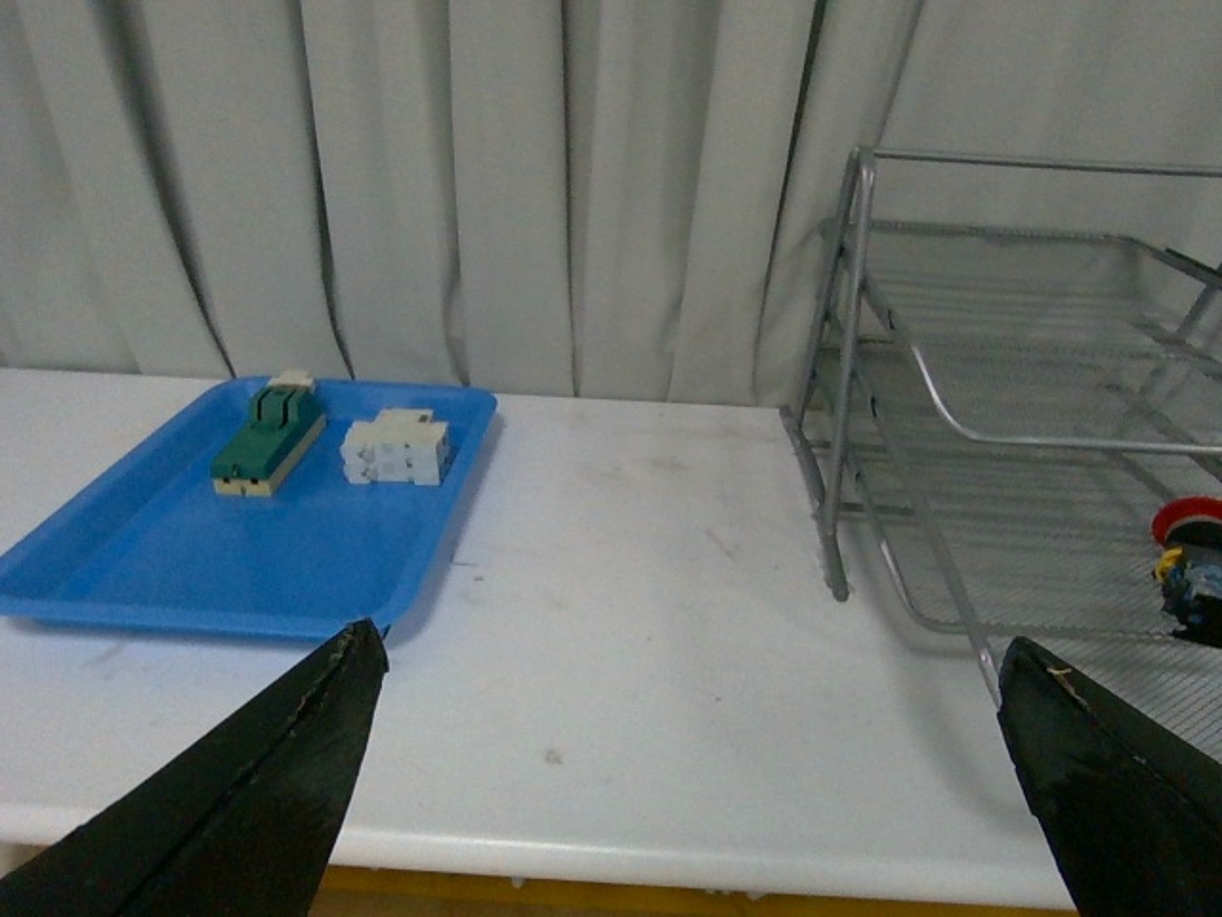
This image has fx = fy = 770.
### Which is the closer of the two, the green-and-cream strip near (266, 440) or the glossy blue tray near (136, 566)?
The glossy blue tray.

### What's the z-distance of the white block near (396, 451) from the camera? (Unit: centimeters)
Roughly 59.2 centimeters.

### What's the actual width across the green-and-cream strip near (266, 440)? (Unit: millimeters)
Roughly 54 millimeters.

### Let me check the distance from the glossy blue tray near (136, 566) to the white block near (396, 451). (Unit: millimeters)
Roughly 193 millimeters.

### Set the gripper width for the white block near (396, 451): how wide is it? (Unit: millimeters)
Roughly 82 millimeters.

